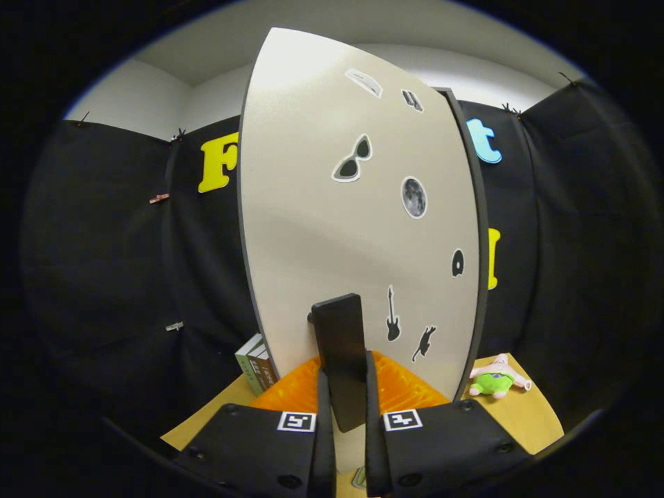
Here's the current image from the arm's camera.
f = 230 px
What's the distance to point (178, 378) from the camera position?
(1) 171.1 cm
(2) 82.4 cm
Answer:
(2)
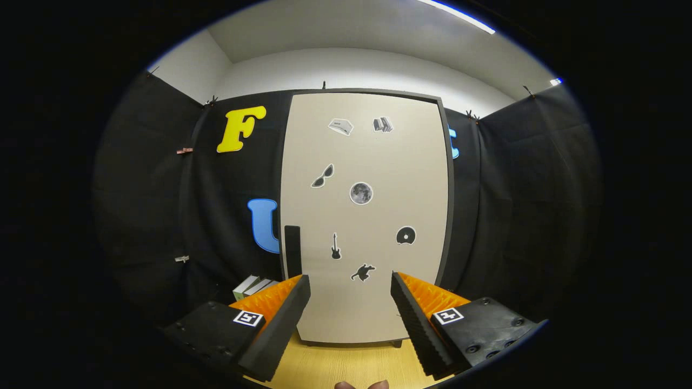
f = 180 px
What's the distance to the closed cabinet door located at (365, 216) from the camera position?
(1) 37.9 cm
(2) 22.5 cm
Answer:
(1)
